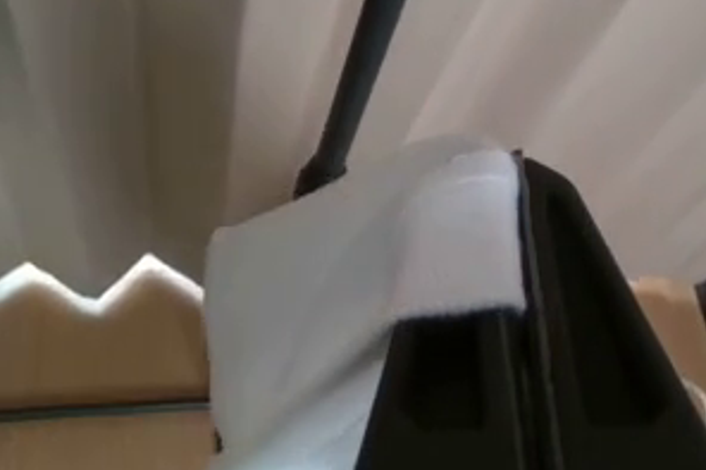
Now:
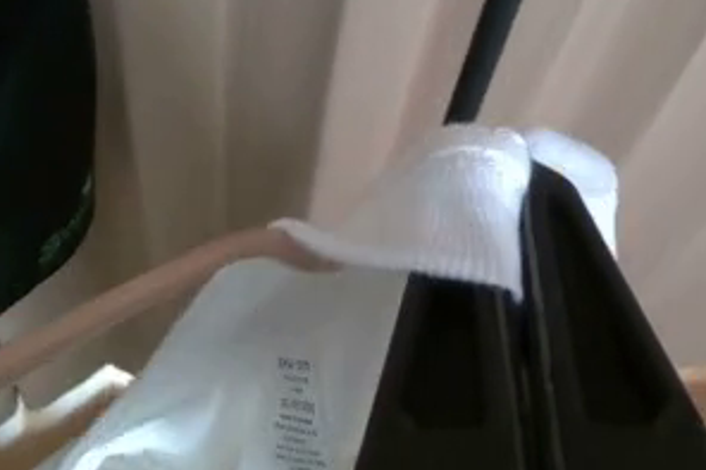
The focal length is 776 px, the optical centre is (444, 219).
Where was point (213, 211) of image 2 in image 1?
[126, 104]
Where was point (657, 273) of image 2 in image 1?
[608, 185]
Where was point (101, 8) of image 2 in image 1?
out of view
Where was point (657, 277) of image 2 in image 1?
[607, 190]
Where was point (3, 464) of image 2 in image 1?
out of view
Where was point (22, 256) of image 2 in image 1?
out of view
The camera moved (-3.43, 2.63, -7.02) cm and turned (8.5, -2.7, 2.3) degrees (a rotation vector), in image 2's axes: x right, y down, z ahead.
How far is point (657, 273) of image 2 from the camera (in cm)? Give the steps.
Same point in image 1: (608, 185)
Lens distortion: small
Without the rotation = (608, 185) rotated by (-8.5, 2.7, -2.3) degrees = (648, 293)
Parallax in y = 293 - 273 = 20 px
Pixels from centre = 293 - 219 = 74 px
Depth = (focal length × move down - pixels from centre × move ahead) / parallax = (776 × 2.63 - 74 × (-7.02)) / 20 = (2040.88 - (-519.48)) / 20 = 2560.36 / 20 = 128.0 cm
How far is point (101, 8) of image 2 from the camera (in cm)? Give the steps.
Same point in image 1: out of view, so can't triangulate
Depth by eye ≈ 68.1 cm
